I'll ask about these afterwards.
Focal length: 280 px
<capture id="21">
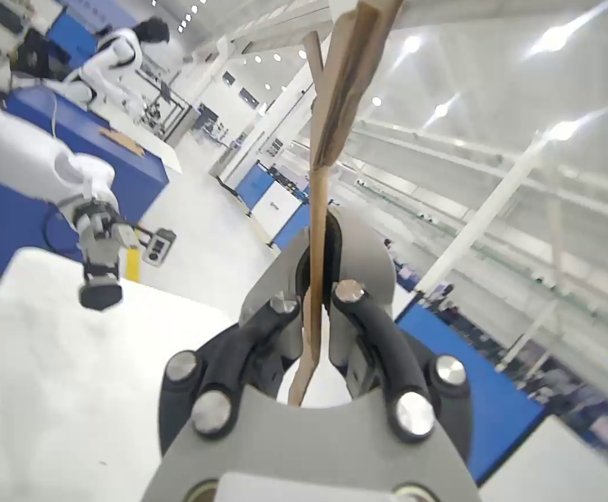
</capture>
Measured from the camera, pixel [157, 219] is 2.93 meters away.
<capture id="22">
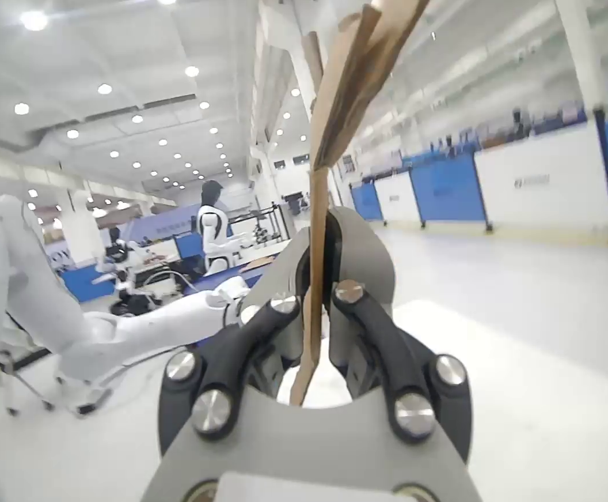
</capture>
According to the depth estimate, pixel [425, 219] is 4.76 meters from the camera.
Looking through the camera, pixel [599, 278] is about 1.91 meters away.
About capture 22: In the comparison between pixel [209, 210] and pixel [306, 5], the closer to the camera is pixel [209, 210].
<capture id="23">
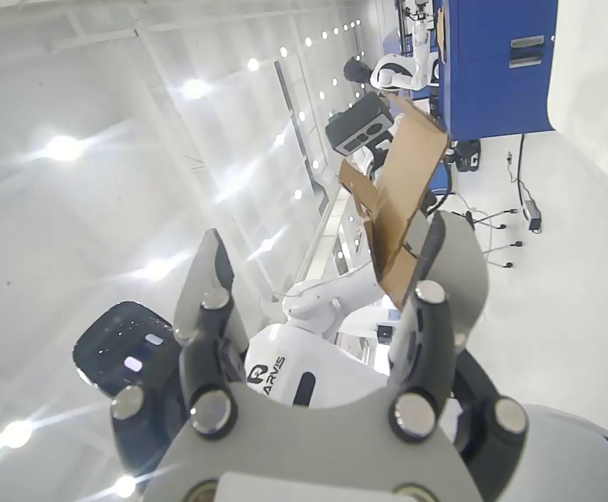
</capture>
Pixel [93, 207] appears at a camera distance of 3.33 meters.
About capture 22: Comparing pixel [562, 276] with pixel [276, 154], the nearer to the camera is pixel [562, 276].
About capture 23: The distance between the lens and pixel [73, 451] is 3.18 meters.
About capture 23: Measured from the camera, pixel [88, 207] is 3.28 meters away.
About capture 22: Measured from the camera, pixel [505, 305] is 2.00 meters away.
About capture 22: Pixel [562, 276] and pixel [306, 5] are 5.24 meters apart.
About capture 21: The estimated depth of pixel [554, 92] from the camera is 3.21 meters.
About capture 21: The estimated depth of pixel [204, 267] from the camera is 2.92 meters.
